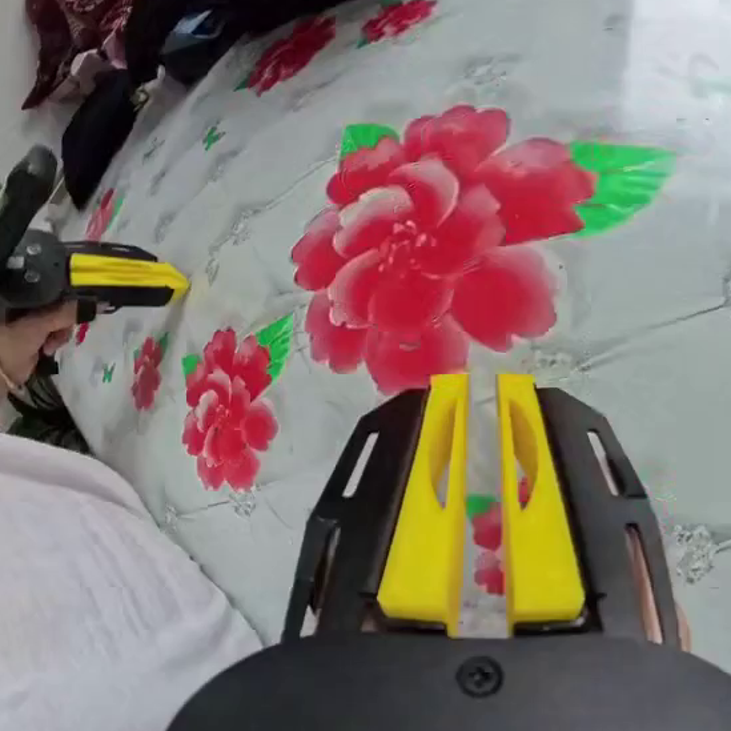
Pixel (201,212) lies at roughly 43.5 centimeters from the camera.
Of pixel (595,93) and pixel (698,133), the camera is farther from pixel (595,93).
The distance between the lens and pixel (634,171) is 17.6 centimeters.
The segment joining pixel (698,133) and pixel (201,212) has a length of 50.0 centimeters.
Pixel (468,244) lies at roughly 23.3 centimeters from the camera.
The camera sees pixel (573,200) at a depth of 19.7 centimeters.
